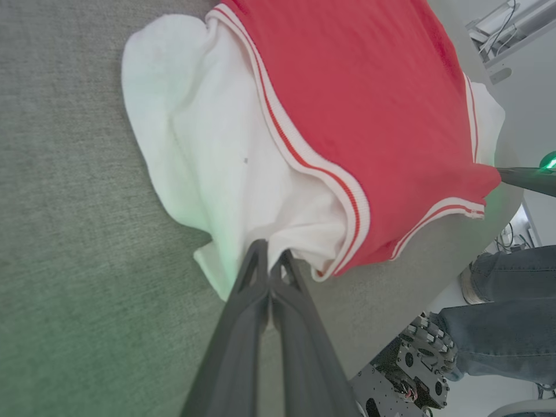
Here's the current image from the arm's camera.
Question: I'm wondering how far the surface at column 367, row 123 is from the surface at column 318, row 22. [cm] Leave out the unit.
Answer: 7.7

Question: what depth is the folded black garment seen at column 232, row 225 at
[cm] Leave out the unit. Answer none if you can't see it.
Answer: none

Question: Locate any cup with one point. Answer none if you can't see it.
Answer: none

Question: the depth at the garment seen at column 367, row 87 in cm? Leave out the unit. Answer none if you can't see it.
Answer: 21.5

